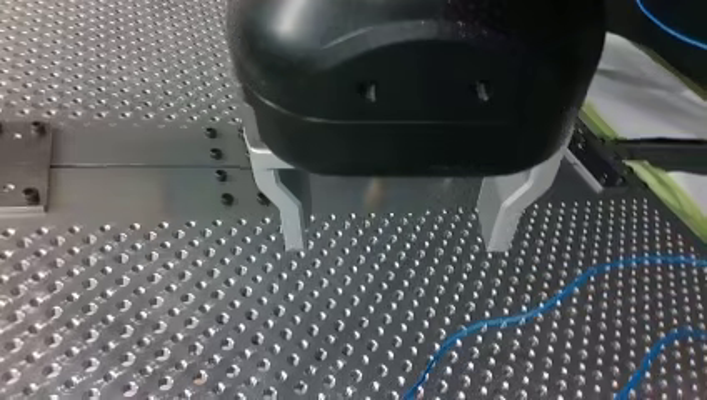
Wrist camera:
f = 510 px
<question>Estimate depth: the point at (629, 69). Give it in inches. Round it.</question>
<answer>39 inches</answer>
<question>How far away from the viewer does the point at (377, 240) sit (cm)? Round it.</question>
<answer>45 centimeters</answer>
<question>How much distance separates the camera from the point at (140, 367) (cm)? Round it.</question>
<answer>31 centimeters</answer>
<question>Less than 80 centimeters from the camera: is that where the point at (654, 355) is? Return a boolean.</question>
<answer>True</answer>
